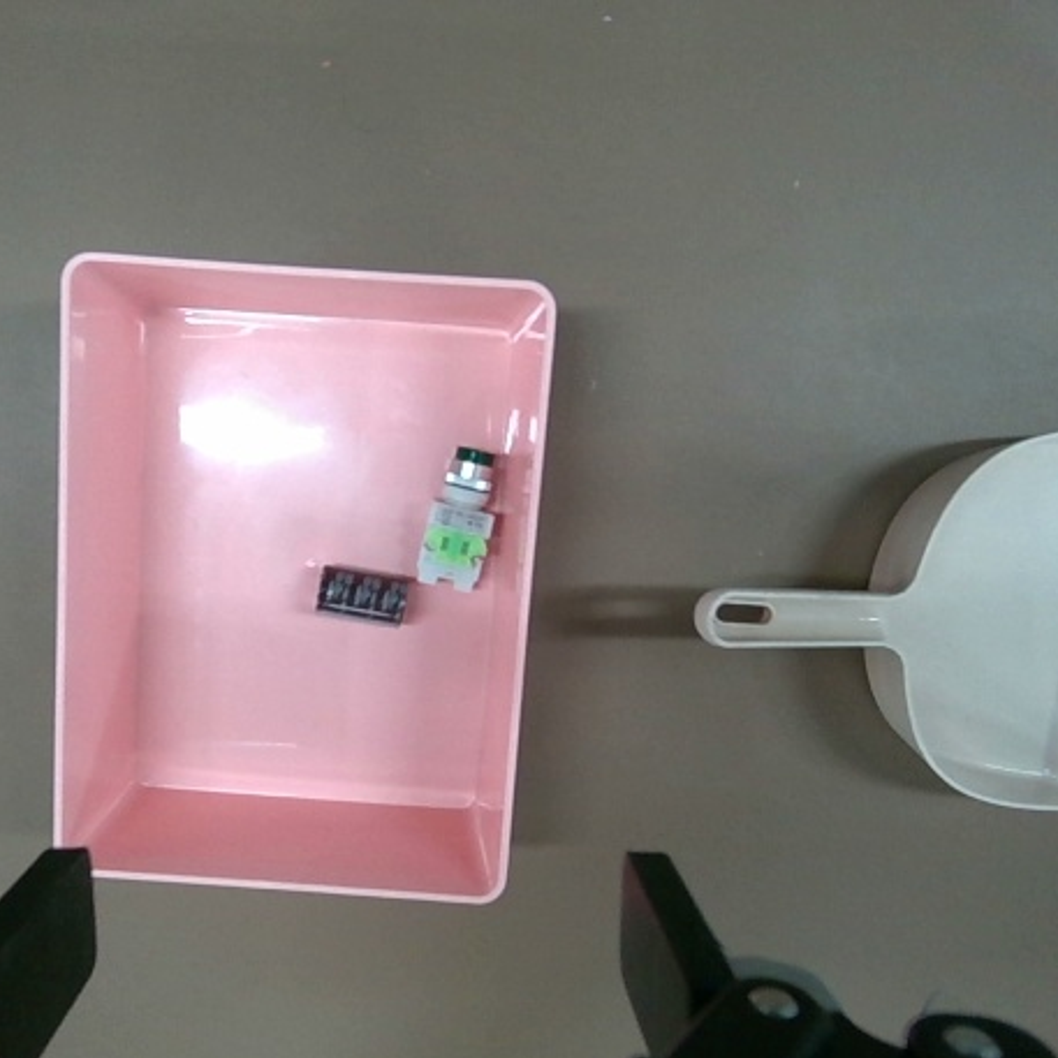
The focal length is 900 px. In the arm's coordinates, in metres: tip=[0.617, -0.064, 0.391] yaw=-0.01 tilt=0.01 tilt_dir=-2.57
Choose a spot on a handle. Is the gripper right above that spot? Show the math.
Handle: at (790, 630)
Where the gripper would land: (404, 610)
Offset right in the picture ≈ 0.212 m
Offset up in the picture ≈ -0.008 m
Picture right, in the arm's axes = (cos(yaw), sin(yaw)) = (cos(-0.01), sin(-0.01)) = (1.000, -0.010)
Picture up, in the arm's axes = (-sin(yaw), cos(yaw)) = (0.010, 1.000)
Move = offset right × picture right + offset up × picture up = 0.212 × (1.000, -0.010) + (-0.008) × (0.010, 1.000) = (0.212, -0.010) m
Target = tip + move = (0.617, -0.064) + (0.212, -0.010) = (0.829, -0.074) m
Length of the move = √(0.212² + (-0.010)²) = 0.212 m
Lined up (within 0.02 m)? 0.212 ≥ 0.02, so no
